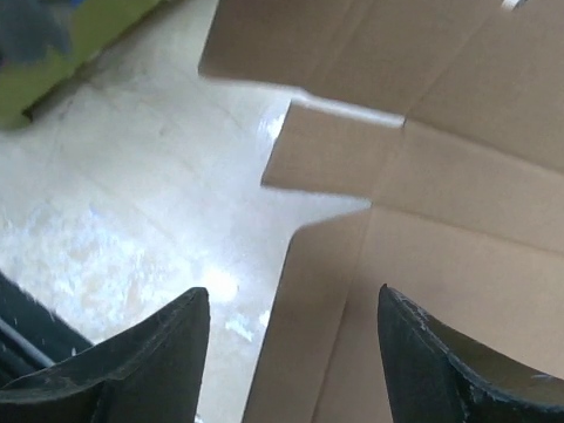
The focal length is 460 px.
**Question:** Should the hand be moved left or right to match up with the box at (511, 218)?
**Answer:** right

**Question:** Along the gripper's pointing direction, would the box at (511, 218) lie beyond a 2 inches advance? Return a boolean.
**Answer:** false

